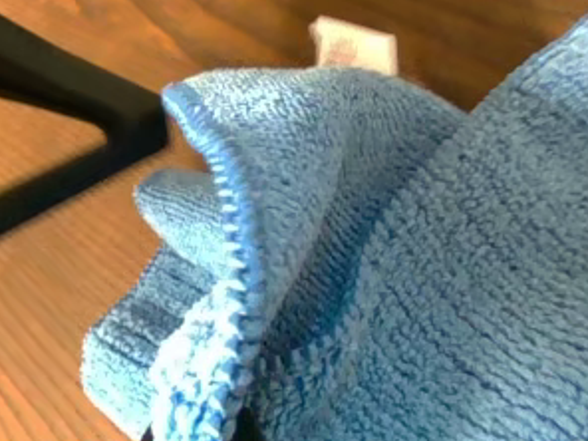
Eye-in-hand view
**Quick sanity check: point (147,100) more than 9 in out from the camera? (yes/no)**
No

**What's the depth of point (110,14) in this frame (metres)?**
0.293 m

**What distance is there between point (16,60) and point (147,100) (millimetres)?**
37 mm

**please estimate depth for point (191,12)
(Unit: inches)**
10.7 in

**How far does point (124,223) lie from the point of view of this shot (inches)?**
10.2 in

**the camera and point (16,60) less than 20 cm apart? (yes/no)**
Yes

